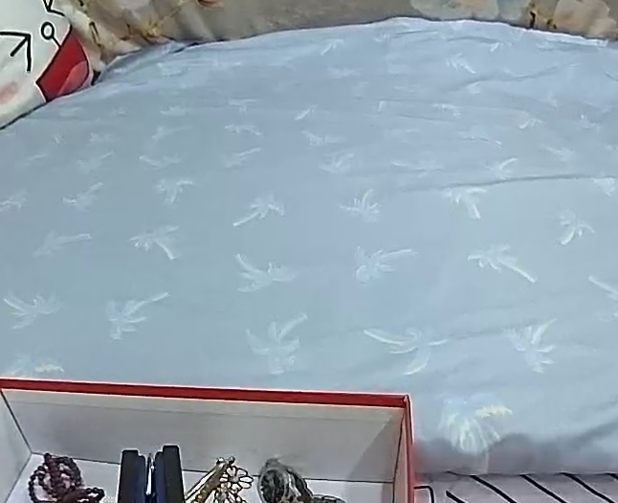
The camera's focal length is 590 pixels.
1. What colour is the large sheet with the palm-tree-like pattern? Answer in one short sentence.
The sheet is light blue with a whitish pattern.
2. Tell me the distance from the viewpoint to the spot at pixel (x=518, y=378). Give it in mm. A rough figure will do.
about 314mm
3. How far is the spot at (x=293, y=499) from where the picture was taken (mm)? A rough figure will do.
about 281mm
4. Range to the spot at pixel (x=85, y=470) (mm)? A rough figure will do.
about 308mm
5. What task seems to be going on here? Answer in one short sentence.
It looks like jewellery and small accessories are being sorted or stored.
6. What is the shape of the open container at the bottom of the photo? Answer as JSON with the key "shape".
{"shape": "rectangular"}
